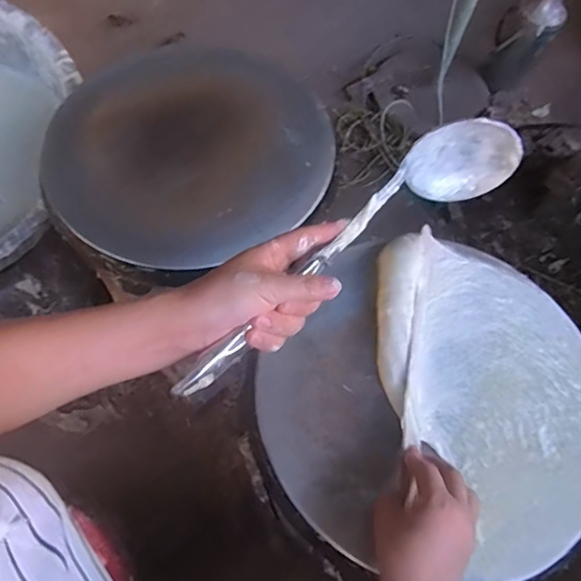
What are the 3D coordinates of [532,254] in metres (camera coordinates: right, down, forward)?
(0.740, -0.110, 1.565)

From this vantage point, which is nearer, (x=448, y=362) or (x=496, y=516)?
(x=496, y=516)

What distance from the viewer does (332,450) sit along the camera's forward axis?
19.79 inches

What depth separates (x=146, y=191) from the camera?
0.65m

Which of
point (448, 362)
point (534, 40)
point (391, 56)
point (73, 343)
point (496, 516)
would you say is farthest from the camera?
point (391, 56)

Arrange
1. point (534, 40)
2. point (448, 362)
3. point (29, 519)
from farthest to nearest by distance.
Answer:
point (534, 40), point (448, 362), point (29, 519)

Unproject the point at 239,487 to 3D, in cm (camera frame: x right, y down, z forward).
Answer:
(-12.5, 48.7, 126.2)

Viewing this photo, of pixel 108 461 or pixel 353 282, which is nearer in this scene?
pixel 353 282

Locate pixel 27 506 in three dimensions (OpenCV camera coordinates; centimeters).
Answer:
(-14.9, 12.2, 28.9)

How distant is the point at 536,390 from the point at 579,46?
1.98 metres

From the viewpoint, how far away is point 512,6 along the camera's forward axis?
170.3cm

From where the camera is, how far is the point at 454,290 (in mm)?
591

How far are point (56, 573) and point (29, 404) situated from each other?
11.7cm

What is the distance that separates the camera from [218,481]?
1277 millimetres

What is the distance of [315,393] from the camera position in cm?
52.9

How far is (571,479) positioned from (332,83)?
1.65m

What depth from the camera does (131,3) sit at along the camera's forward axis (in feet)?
6.43

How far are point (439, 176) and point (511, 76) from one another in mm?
1618

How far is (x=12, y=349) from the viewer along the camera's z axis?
33.0 cm

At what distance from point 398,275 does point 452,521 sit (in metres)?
0.25

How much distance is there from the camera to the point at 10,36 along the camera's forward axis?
2.960 ft

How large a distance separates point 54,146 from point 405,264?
48.0 centimetres

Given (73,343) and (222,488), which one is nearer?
(73,343)
